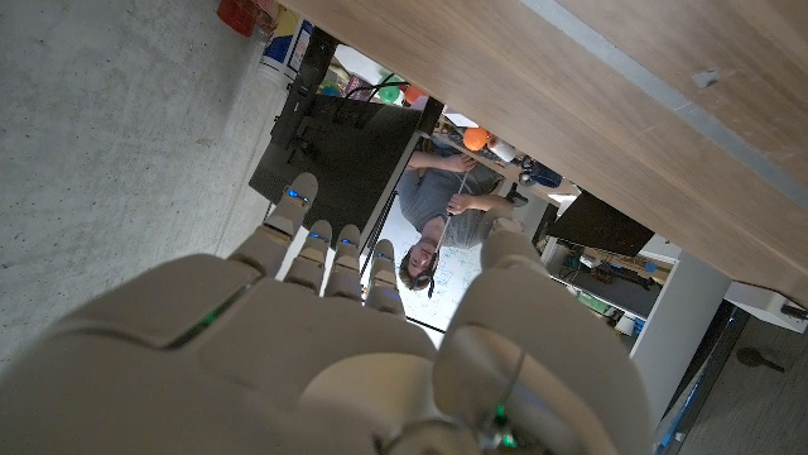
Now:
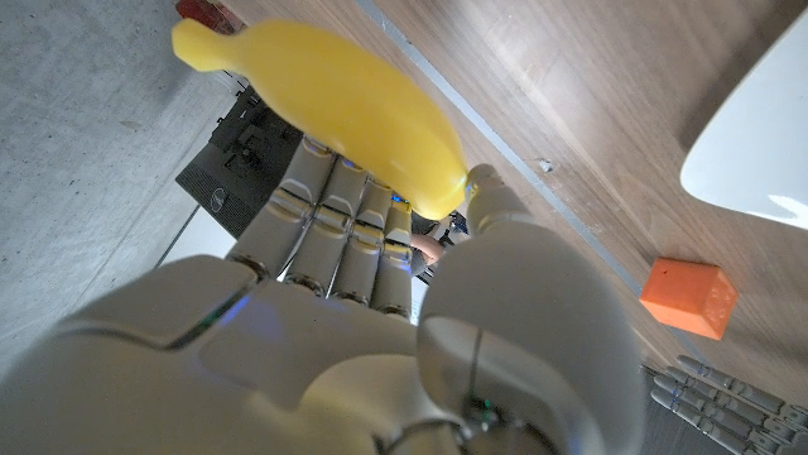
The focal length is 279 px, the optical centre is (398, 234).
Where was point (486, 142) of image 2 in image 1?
[600, 66]
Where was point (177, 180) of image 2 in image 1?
[250, 183]
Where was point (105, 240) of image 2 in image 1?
[206, 247]
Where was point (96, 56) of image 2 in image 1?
[164, 84]
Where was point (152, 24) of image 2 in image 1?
[201, 38]
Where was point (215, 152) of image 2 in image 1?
[277, 151]
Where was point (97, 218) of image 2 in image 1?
[197, 229]
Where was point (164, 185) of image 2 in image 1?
[241, 190]
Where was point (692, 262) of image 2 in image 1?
out of view
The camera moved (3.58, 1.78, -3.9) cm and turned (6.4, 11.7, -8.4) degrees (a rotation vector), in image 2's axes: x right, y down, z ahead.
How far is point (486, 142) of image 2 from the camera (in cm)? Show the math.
In image 1: (600, 66)
Lens distortion: small, but non-square pixels can throw off triangulation
Depth by eye ≈ 33.3 cm
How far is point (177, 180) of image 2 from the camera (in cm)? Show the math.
In image 1: (250, 183)
Lens distortion: small
Without the rotation = (250, 183) rotated by (-6.4, -11.7, 8.4) degrees = (180, 182)
Parallax in x = 180 − 177 = 3 px, too small to triangulate
Depth by eye ≈ 90.7 cm
